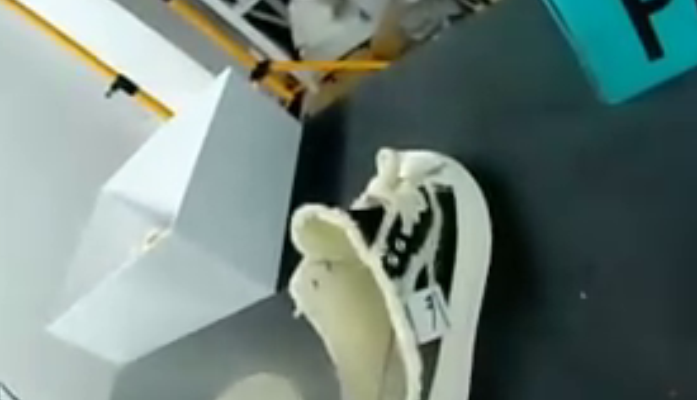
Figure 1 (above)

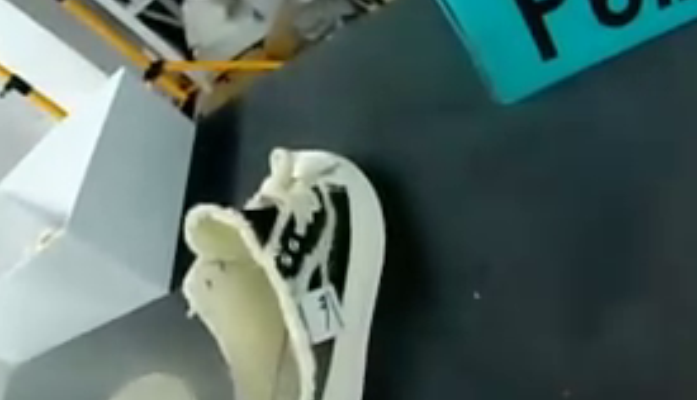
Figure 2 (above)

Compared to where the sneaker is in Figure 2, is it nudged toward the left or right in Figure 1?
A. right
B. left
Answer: A
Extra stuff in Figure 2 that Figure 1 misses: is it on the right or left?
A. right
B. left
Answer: A
